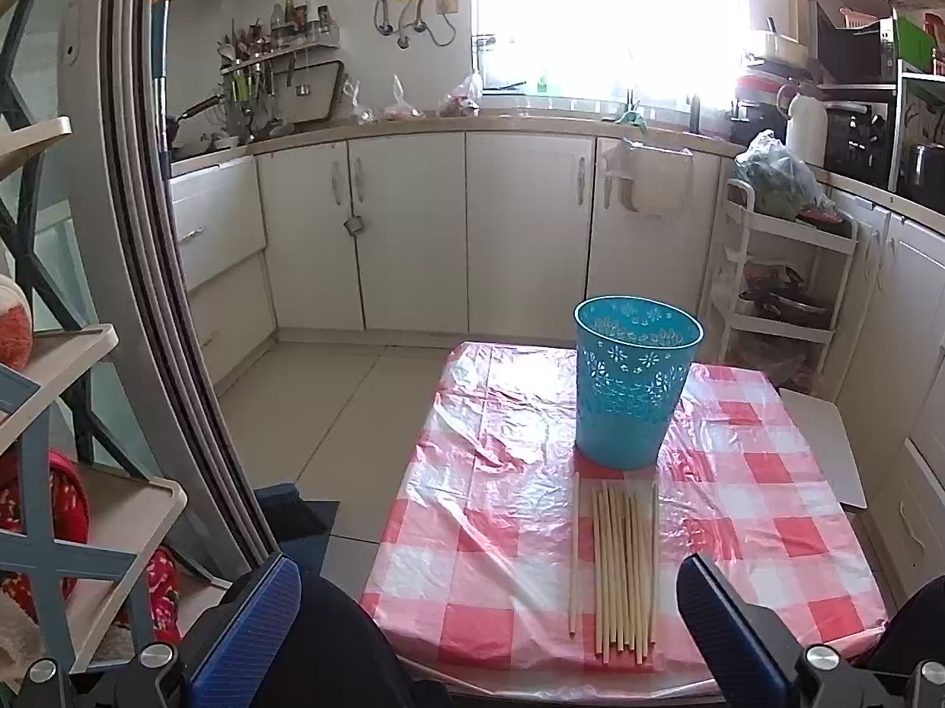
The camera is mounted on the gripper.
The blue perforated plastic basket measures 11.7 cm across.
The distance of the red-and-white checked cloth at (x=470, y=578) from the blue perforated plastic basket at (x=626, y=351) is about 26.3 cm.
